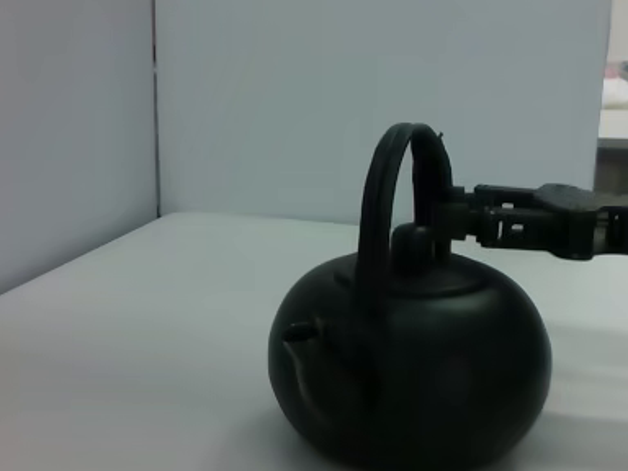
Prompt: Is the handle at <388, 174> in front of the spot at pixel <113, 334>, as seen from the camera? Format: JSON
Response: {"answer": true}

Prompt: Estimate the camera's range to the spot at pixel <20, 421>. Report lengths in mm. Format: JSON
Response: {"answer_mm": 515}

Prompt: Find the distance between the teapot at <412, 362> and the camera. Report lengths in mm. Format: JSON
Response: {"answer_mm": 426}

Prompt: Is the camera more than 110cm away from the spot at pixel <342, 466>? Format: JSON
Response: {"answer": false}

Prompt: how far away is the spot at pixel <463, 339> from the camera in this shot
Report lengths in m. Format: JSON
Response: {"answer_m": 0.432}

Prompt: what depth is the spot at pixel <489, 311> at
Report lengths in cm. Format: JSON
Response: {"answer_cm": 44.4}

